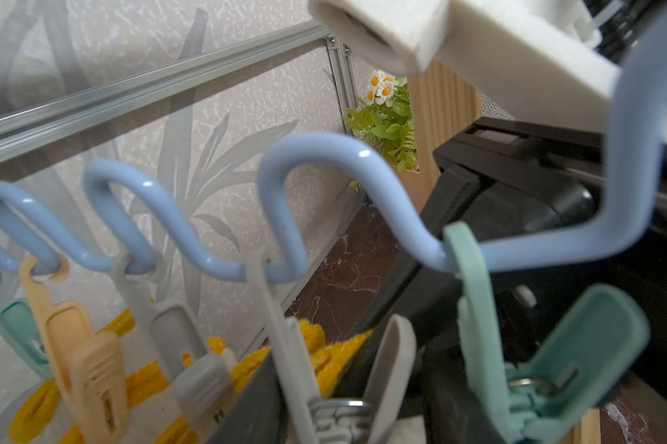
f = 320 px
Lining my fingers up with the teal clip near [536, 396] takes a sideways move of 4.4 centimeters to the right.
